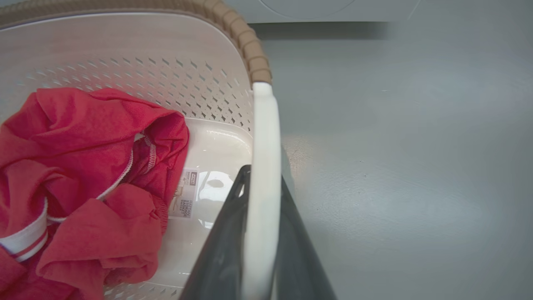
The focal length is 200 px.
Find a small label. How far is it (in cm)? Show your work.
Position in the image: (180, 208)
Edges: (178, 217), (191, 168)
Size in the image = sqrt((191 - 178)^2 + (217 - 168)^2) = 51 px
Actual size ≈ 5.5 cm
Distance = focal length * actual size / size in the image = 200 * 5.5 / 51 = 21.6 cm
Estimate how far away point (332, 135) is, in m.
0.233
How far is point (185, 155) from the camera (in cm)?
23.2
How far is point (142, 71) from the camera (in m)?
0.189
